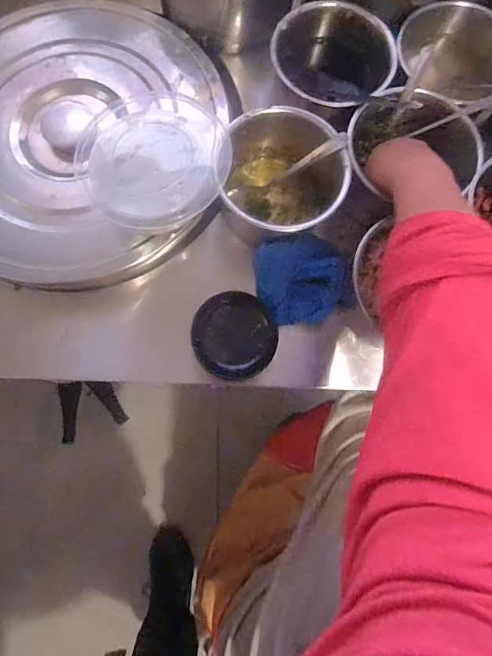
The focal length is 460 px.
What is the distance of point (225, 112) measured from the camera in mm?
507

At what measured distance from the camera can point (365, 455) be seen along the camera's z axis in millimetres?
294

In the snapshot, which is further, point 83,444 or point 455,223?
point 83,444

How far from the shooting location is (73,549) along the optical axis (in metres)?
1.177

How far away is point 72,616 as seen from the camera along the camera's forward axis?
1.130m

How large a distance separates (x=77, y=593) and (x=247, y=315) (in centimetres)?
97.2

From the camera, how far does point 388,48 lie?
47.0cm

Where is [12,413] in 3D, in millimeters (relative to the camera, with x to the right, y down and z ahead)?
(-596, 205, 1189)

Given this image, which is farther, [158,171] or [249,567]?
[249,567]

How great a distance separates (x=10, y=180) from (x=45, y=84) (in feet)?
0.428

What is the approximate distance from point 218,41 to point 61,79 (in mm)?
203

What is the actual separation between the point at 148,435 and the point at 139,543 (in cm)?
23.7

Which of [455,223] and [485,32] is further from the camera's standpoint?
[485,32]

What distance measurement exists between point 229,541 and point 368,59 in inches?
31.78

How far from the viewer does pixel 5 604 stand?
1115 mm

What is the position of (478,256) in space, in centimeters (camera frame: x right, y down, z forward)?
(14.9, -4.9, 30.3)

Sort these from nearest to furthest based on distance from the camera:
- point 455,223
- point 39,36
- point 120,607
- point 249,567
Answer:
point 455,223
point 39,36
point 249,567
point 120,607

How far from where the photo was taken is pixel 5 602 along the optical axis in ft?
3.663

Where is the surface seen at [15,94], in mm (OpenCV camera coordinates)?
(-285, -287, 509)

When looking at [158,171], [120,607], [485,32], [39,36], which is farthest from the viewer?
[120,607]

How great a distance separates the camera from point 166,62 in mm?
519

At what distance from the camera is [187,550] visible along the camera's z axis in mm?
1185

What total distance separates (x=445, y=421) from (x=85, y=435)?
1.122 meters
